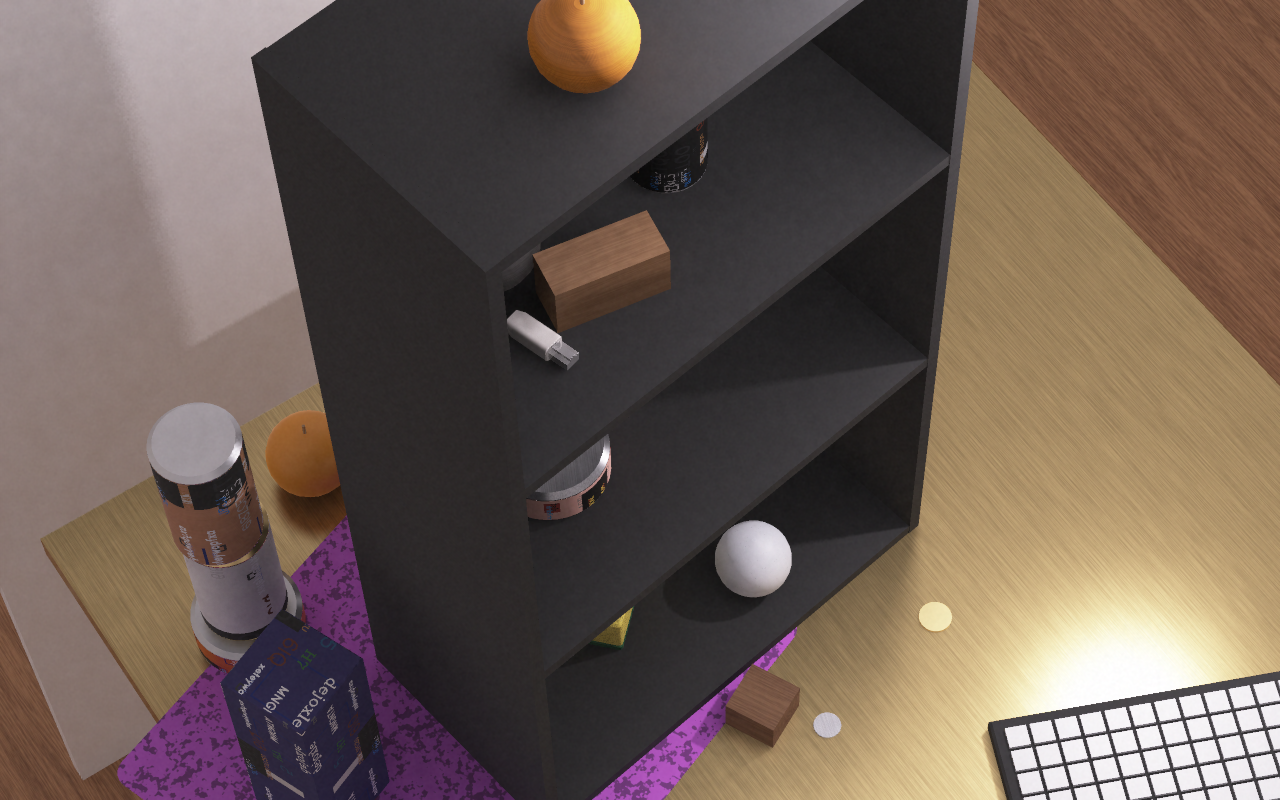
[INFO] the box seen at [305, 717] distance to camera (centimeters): 203
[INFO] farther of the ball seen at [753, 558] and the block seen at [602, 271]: ball
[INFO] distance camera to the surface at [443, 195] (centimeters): 161
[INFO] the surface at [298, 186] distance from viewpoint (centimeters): 173
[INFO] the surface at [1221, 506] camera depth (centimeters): 233
